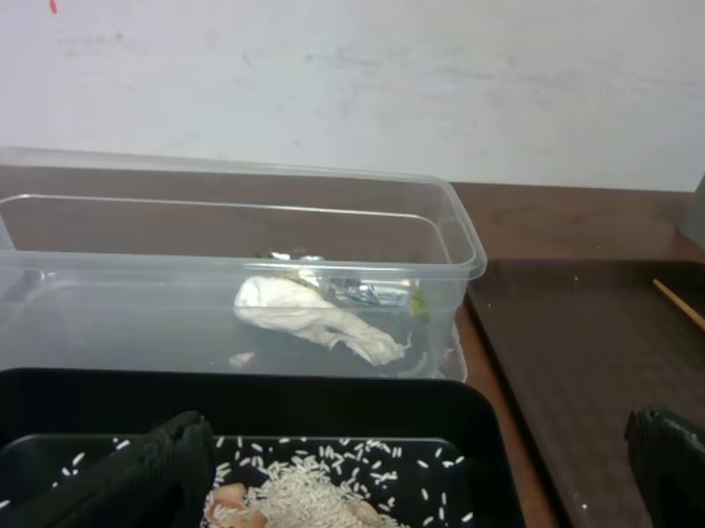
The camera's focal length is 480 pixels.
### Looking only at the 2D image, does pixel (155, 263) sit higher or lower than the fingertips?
higher

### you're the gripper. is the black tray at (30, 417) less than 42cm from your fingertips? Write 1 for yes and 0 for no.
1

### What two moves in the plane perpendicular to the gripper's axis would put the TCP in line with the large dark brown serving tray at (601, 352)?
14.5cm right, 15.6cm down

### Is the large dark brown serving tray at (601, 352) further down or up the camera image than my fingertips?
up

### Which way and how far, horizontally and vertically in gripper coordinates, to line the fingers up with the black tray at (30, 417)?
20.3cm left, 10.8cm down

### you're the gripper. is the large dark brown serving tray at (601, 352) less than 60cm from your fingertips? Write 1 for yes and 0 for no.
1

